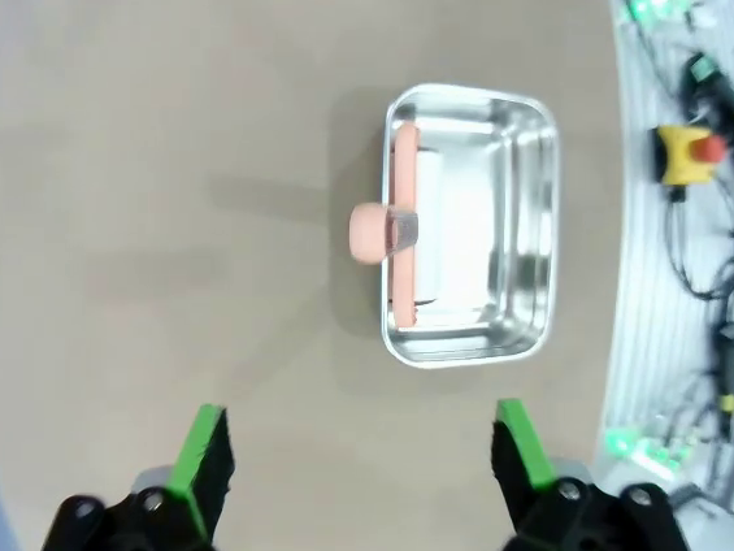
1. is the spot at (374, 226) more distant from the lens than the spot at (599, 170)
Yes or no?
no
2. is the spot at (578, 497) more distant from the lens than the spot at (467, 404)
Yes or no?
no
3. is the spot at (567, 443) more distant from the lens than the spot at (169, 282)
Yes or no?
yes
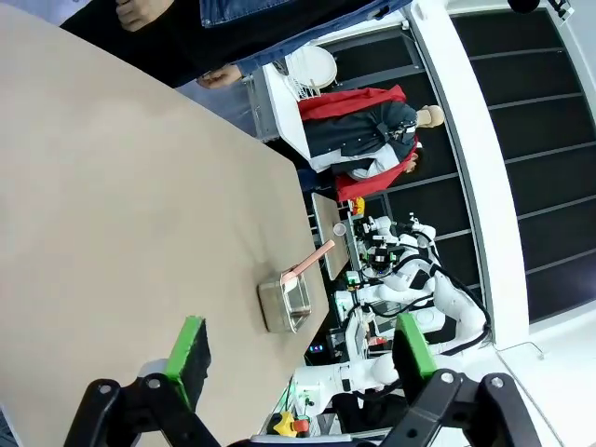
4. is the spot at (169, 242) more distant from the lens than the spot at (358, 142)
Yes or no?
no
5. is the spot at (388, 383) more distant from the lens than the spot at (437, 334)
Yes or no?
no
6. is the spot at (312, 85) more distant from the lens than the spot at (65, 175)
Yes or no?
yes
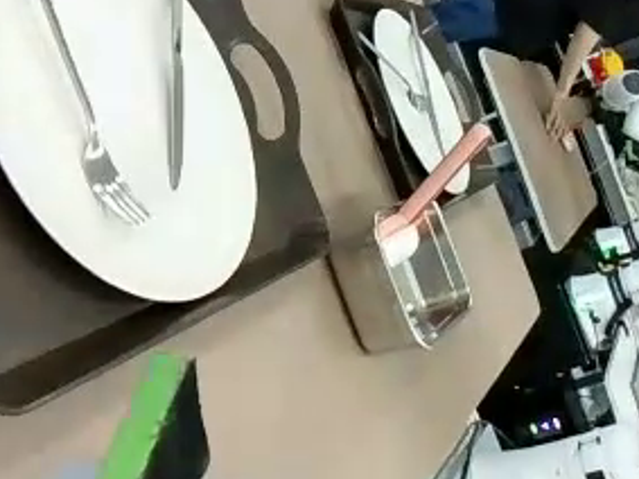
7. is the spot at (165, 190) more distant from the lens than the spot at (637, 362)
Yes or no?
no
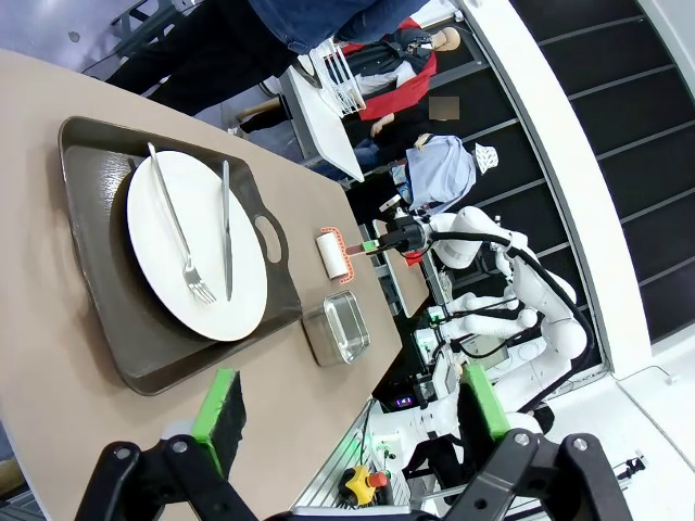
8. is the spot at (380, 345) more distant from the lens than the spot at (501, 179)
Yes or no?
no
